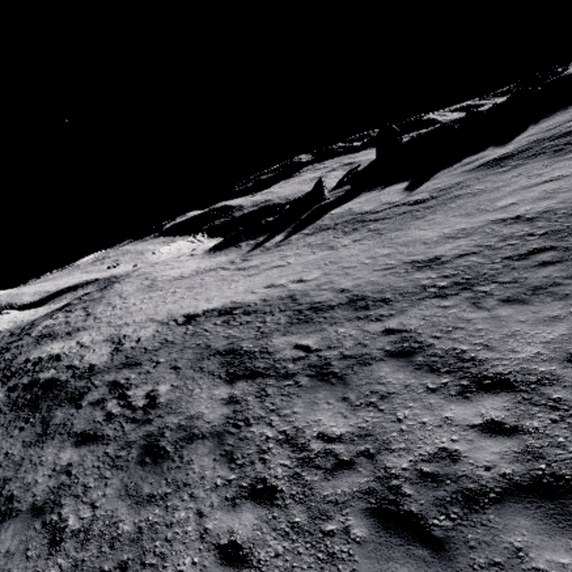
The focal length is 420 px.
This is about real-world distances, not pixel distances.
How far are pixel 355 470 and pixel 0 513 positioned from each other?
7952mm

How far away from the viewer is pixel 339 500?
6043mm

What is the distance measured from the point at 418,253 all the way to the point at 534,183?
7.16m

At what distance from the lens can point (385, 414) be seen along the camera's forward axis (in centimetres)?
734

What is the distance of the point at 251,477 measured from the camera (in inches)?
285

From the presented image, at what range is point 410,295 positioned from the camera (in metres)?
11.7

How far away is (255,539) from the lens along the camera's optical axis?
19.7 ft

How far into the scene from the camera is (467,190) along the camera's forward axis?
2223 centimetres

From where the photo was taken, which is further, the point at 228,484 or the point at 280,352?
the point at 280,352

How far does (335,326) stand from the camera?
1158 cm

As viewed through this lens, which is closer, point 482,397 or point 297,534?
point 297,534

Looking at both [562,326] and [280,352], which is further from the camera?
[280,352]

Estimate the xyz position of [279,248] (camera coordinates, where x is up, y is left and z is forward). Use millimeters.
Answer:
(2578, 459, 28271)

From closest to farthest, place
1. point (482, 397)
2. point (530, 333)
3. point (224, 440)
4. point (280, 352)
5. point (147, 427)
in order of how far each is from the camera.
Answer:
point (482, 397) < point (530, 333) < point (224, 440) < point (147, 427) < point (280, 352)

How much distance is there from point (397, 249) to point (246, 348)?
801 centimetres

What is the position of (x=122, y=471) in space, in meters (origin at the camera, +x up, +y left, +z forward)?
(-3.93, 3.47, 8.91)

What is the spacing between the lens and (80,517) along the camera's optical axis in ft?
26.4

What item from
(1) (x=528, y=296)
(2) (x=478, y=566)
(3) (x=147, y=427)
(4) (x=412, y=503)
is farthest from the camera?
(3) (x=147, y=427)

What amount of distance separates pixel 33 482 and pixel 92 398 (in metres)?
3.42

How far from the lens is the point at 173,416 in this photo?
10180mm

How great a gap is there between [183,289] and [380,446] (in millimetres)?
19427

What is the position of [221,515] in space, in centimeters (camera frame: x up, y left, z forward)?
(-363, 102, 671)

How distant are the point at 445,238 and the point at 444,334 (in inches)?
301
